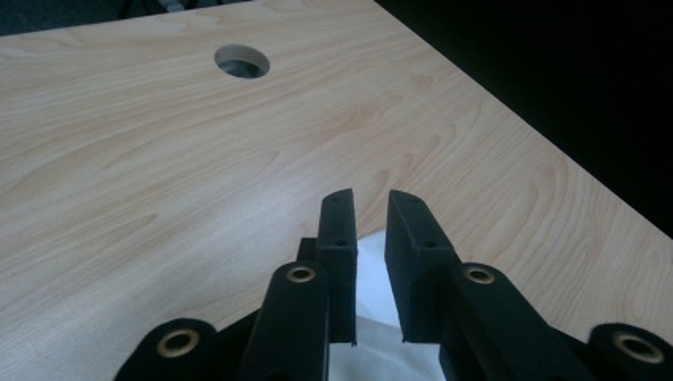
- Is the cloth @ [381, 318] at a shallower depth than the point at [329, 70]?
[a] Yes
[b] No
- [a] Yes
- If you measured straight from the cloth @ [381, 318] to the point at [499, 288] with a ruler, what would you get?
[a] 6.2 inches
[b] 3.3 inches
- [a] 6.2 inches
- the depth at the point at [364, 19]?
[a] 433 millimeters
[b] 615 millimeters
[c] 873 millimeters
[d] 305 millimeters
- [a] 433 millimeters
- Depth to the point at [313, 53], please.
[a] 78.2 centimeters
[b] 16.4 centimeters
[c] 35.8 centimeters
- [c] 35.8 centimeters
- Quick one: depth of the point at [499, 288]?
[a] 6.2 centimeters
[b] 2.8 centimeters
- [a] 6.2 centimeters
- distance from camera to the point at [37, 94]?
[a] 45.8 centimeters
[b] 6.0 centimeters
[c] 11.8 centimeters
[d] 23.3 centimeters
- [d] 23.3 centimeters
